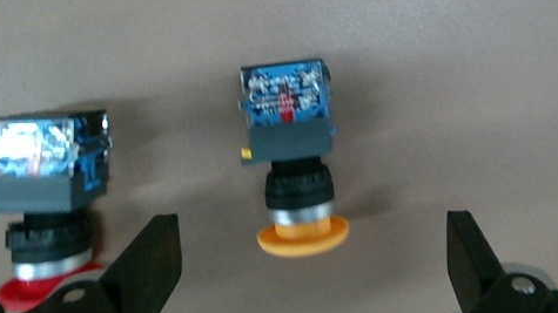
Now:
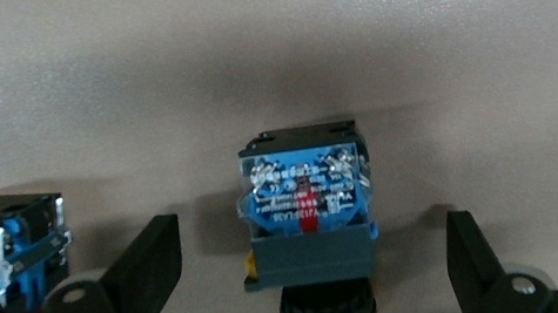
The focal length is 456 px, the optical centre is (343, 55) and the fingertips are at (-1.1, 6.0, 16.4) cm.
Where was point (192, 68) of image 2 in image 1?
[209, 16]
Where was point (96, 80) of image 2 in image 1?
[137, 27]
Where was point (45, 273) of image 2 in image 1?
[95, 164]
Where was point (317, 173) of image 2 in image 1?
[293, 82]
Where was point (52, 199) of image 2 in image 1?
[100, 113]
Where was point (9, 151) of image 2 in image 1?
[71, 78]
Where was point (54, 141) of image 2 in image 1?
[103, 71]
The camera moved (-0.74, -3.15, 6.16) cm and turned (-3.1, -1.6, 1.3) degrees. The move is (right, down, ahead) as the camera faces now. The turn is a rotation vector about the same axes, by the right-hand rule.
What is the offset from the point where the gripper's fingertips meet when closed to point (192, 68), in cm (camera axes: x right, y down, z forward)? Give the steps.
In image 1: (209, 16)
Lens distortion: small
Without the rotation = (209, 16) rotated by (3.1, 1.6, -1.3) degrees = (221, -6)
Shift in y = -6 - 68 = -74 px
Pixels from centre = -6 - 55 = -61 px
Depth = (focal length * move down - pixels from centre * move ahead) / shift = (456 * (-3.15) - (-61) * 6.16) / (-74) = (-1436.4 - (-375.76)) / (-74) = -1060.64 / (-74) = 14.3 cm
Right of the camera = (x - centre x) * depth / focal length = (192 - 343) * 14.3 / 456 = -4.7 cm
Down from the camera = (y - centre y) * depth / focal length = (68 - 55) * 14.3 / 456 = 0.4 cm
From the fingertips = (right, down, depth) - fingertips = (-4.7, 0.4, 14.3) - (-1.1, 6.0, 16.4) = (-3.6, -5.6, -2.1) cm
Is that point where the fingertips would close? no
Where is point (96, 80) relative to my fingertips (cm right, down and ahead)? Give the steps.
In image 1: (137, 27)
Lens distortion: small
Without the rotation = (137, 27) rotated by (3.1, 1.6, -1.3) degrees = (150, 7)
Shift in y = 7 - 80 = -73 px
Pixels from centre = 7 - 55 = -48 px
Depth = (focal length * move down - pixels from centre * move ahead) / shift = (456 * (-3.15) - (-48) * 6.16) / (-73) = (-1436.4 - (-295.68)) / (-73) = -1140.72 / (-73) = 15.6 cm
Right of the camera = (x - centre x) * depth / focal length = (96 - 343) * 15.6 / 456 = -8.4 cm
Down from the camera = (y - centre y) * depth / focal length = (80 - 55) * 15.6 / 456 = 0.9 cm
From the fingertips = (right, down, depth) - fingertips = (-8.4, 0.9, 15.6) - (-1.1, 6.0, 16.4) = (-7.3, -5.1, -0.8) cm
Is that point where the fingertips would close? no
